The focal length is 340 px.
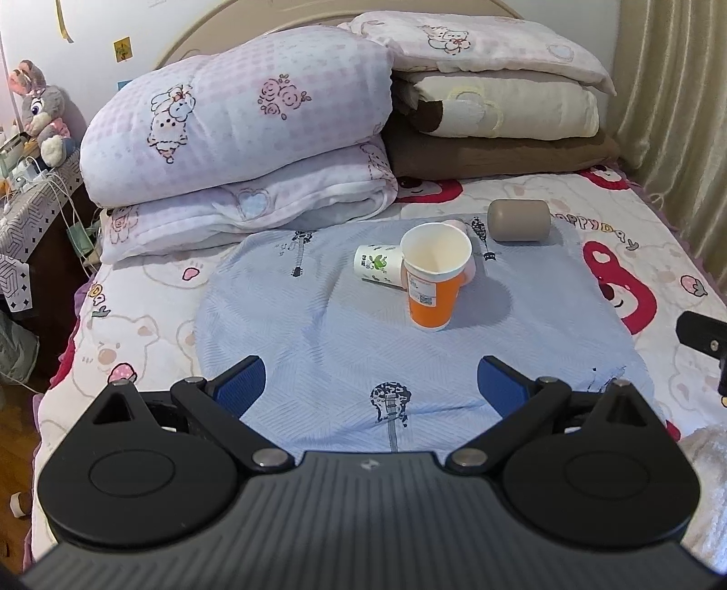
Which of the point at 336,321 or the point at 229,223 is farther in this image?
the point at 229,223

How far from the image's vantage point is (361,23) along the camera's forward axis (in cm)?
65.0

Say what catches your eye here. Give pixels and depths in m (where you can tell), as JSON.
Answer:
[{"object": "orange paper cup", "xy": [434, 277], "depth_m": 0.366}, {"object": "plush rabbit", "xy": [39, 109]}, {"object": "light blue cloth", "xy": [318, 327], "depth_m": 0.483}, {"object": "taupe cup", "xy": [518, 220], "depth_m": 0.534}]

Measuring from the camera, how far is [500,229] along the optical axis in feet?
1.803

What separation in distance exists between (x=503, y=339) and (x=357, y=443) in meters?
0.243

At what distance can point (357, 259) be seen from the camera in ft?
1.679

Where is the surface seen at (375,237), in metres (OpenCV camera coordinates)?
(0.016, -0.076, 0.609)

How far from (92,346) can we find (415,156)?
77.7cm

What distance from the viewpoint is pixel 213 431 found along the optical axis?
0.067 m

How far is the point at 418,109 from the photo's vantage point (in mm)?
638

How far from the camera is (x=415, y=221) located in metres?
0.626

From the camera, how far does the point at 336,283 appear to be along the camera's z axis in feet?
1.775

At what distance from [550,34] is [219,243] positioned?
0.968 metres

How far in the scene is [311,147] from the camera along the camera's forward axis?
554 millimetres

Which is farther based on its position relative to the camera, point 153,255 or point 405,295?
point 153,255

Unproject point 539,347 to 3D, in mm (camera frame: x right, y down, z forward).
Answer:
(243, 97, 429)

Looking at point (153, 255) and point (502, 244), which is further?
point (153, 255)

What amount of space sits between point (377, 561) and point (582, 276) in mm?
614
